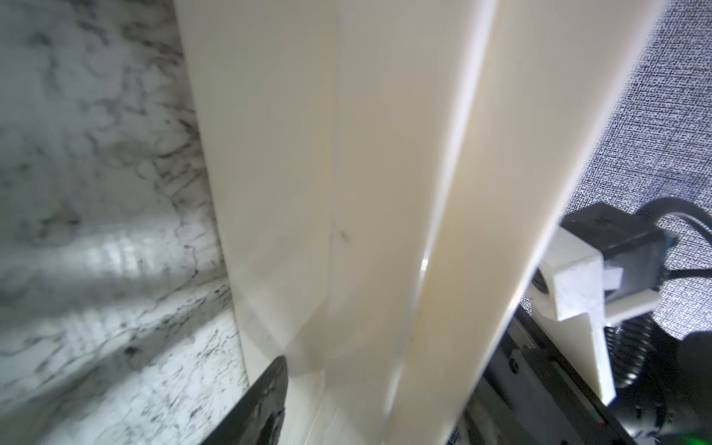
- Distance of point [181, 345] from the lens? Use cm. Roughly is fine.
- 8 cm
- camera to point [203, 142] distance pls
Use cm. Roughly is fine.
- 7 cm
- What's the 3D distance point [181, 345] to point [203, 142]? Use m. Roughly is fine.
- 0.06 m
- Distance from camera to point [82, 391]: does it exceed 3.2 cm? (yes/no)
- Yes
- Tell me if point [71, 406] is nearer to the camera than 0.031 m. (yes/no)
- No
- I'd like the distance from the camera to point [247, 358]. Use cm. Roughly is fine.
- 11 cm
